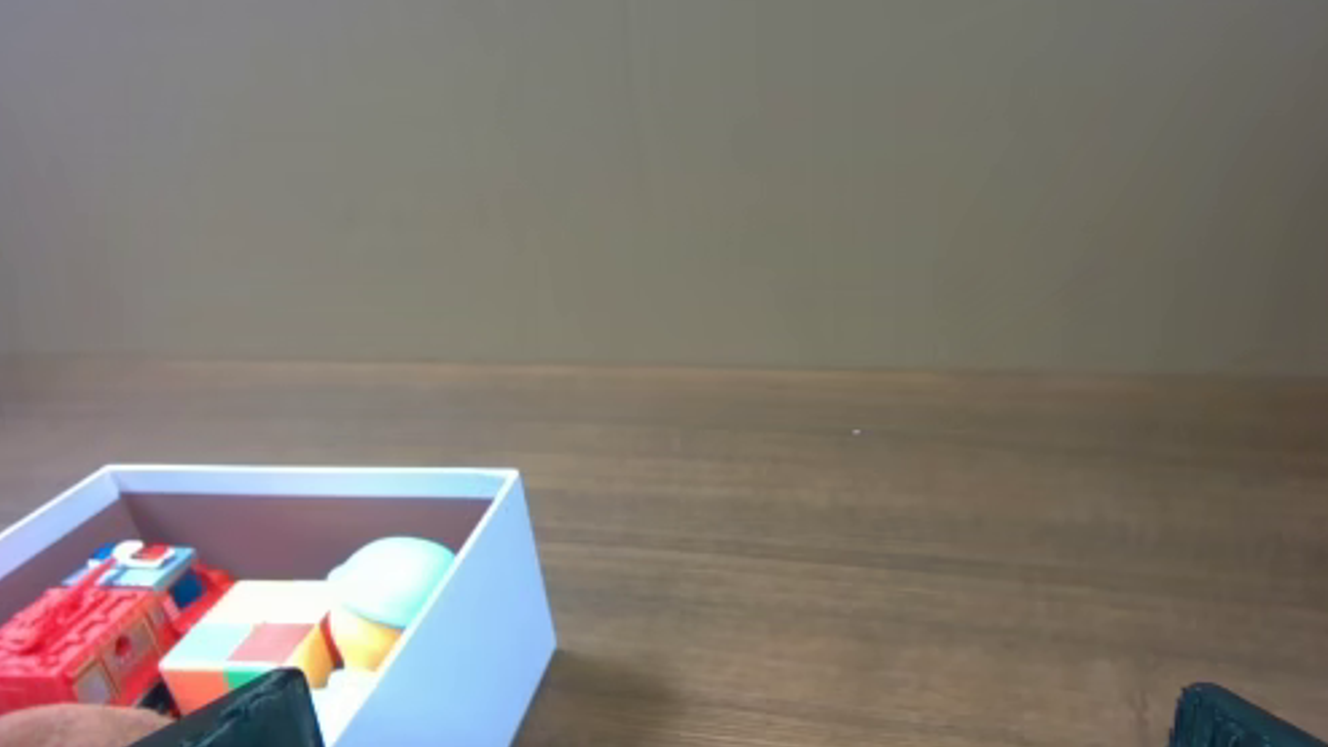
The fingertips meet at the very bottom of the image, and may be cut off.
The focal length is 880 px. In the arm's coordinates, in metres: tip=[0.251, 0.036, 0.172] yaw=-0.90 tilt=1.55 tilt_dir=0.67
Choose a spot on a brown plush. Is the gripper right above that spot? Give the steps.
Brown plush: at (33, 745)
Where the gripper would land: below the picture
Error right in the picture ~ -0.205 m
Error up in the picture ~ 0.099 m
Picture right, in the arm's axes = (cos(yaw), sin(yaw)) = (cos(-0.90), sin(-0.90)) = (0.622, -0.783)
Picture up, in the arm's axes = (-sin(yaw), cos(yaw)) = (0.783, 0.622)
Move = error right * picture right + error up * picture up = -0.205 * (0.622, -0.783) + 0.099 * (0.783, 0.622) = (-0.050, 0.222) m
Target = tip + move = (0.251, 0.036) + (-0.050, 0.222) = (0.201, 0.258) m
Length of the move = sqrt((-0.050)**2 + 0.222**2) = 0.228 m
Lined up (within 0.02 m)? 0.228 >= 0.02, so no
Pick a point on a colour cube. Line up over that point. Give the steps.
Colour cube: at (262, 635)
Where the gripper would land: below the picture
Error right in the picture ~ -0.195 m
Error up in the picture ~ 0.180 m
Picture right, in the arm's axes = (cos(yaw), sin(yaw)) = (cos(-0.90), sin(-0.90)) = (0.622, -0.783)
Picture up, in the arm's axes = (-sin(yaw), cos(yaw)) = (0.783, 0.622)
Move = error right * picture right + error up * picture up = -0.195 * (0.622, -0.783) + 0.180 * (0.783, 0.622) = (0.020, 0.265) m
Target = tip + move = (0.251, 0.036) + (0.020, 0.265) = (0.271, 0.301) m
Length of the move = sqrt(0.020**2 + 0.265**2) = 0.266 m
Already lined up (within 0.02 m)? 0.266 >= 0.02, so no
